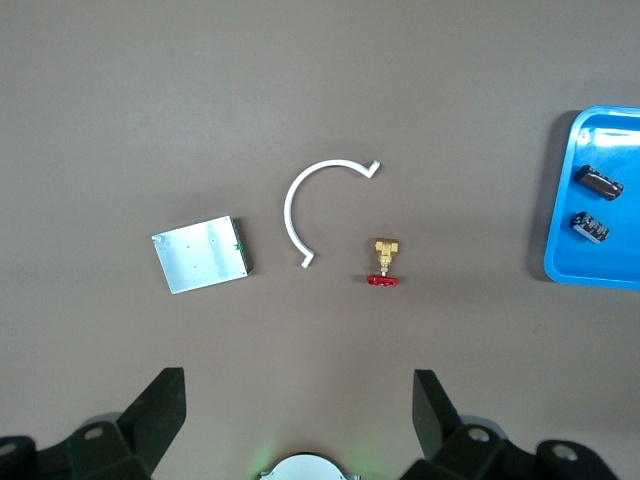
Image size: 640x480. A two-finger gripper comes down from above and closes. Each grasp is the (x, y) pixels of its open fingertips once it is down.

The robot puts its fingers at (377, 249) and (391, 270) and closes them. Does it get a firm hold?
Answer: No

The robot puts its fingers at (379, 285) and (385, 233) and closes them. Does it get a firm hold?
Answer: Yes

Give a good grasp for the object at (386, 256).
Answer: [[371, 259], [397, 260]]

